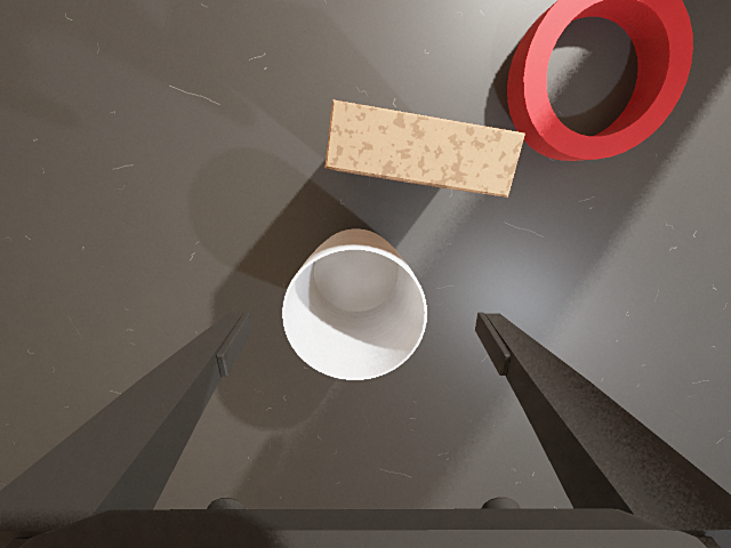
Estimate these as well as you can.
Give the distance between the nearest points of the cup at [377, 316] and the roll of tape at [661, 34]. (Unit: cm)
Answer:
12 cm
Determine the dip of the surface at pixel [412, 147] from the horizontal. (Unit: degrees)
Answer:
0 deg
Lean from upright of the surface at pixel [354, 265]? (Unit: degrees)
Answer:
90 deg
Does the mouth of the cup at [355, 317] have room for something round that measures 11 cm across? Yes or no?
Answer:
no
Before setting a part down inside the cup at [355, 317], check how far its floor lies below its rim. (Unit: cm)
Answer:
9 cm
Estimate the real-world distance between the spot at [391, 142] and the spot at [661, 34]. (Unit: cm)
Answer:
21 cm
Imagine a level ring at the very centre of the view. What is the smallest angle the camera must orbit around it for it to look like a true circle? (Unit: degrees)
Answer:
17 deg
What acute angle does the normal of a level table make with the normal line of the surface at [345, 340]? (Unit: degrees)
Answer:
87 deg
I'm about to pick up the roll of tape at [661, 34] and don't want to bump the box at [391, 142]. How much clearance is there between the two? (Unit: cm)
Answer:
5 cm
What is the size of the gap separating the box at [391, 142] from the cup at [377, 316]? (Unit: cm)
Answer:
3 cm
